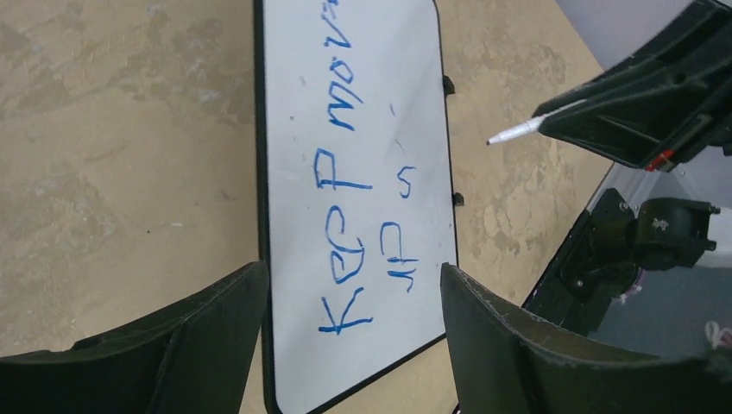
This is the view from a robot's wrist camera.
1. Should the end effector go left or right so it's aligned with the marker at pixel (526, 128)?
right
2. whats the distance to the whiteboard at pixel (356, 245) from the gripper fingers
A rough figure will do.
135 millimetres
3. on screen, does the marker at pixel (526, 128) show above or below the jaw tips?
above
